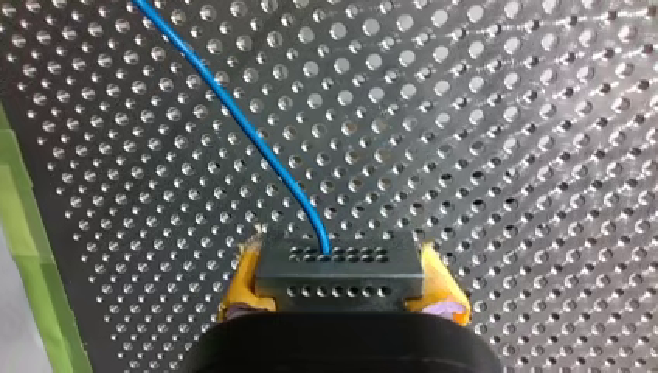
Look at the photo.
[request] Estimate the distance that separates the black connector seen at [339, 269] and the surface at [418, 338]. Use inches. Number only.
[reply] 1.7
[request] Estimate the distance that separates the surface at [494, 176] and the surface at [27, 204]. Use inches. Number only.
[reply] 14.0
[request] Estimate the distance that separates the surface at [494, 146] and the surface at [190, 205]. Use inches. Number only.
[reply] 8.6
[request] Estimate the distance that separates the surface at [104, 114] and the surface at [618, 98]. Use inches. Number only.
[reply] 13.1
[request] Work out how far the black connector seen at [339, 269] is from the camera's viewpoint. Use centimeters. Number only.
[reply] 12.3
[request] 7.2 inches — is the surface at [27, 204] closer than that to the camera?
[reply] No
